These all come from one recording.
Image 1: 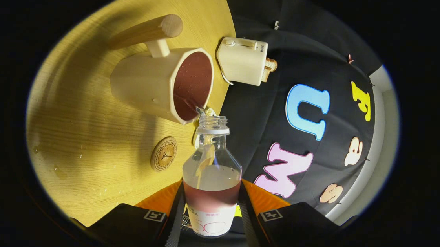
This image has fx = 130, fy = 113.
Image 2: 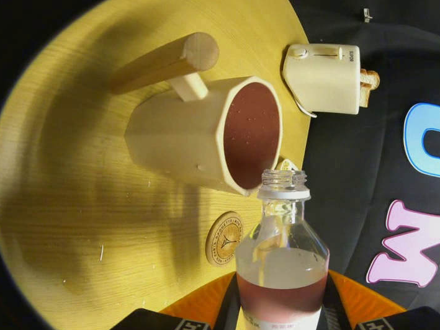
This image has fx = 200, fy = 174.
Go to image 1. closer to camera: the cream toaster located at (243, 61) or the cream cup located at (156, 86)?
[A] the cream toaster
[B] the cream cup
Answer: B
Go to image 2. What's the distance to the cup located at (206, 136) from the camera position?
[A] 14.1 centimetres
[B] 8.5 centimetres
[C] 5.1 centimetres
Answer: B
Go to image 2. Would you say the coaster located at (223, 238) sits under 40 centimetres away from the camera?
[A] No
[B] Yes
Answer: B
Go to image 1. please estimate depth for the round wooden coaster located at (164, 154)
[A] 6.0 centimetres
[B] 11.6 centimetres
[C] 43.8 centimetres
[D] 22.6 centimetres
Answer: D
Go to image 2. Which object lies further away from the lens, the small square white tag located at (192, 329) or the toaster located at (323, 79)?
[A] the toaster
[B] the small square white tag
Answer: A
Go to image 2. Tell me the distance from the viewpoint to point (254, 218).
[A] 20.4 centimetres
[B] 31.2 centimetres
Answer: B
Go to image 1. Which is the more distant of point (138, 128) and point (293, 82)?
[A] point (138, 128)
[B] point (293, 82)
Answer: B
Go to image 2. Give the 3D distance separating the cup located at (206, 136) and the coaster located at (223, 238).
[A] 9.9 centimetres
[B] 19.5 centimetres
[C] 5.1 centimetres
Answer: B
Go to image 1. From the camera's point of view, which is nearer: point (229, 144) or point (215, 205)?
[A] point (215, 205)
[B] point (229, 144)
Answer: A
